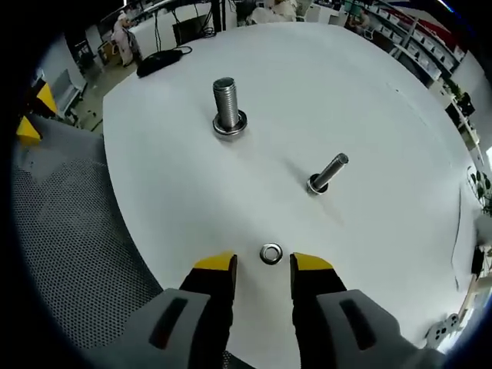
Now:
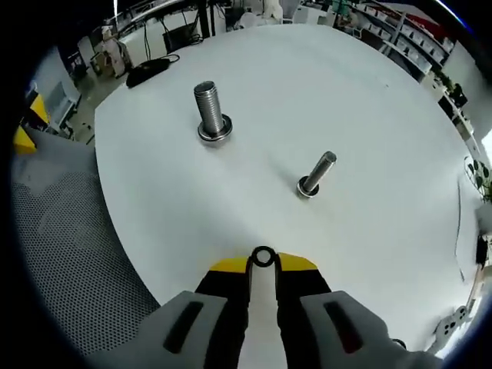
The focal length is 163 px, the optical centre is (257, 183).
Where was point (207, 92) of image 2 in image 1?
[227, 88]
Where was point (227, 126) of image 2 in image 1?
[243, 121]
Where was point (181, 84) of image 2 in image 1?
[195, 76]
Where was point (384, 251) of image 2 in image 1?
[385, 252]
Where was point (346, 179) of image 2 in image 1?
[353, 180]
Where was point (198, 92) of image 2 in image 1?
[218, 88]
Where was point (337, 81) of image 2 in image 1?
[349, 83]
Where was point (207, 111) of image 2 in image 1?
[225, 106]
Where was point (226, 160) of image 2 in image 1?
[239, 154]
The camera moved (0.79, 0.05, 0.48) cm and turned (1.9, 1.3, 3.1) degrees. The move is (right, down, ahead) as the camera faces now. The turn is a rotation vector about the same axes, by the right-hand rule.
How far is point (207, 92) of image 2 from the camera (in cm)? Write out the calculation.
Match in image 1: (227, 88)
Lens distortion: too large to triangulate
Depth by eye ~ 10.8 cm
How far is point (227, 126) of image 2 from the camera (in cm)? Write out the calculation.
Match in image 1: (243, 121)
Lens distortion: small
With the camera's turn undone = (243, 121) rotated by (-1.9, -1.3, -3.1) degrees = (236, 128)
Shift in x = 236 - 227 = 9 px, too small to triangulate
Depth by eye ~ 15.5 cm
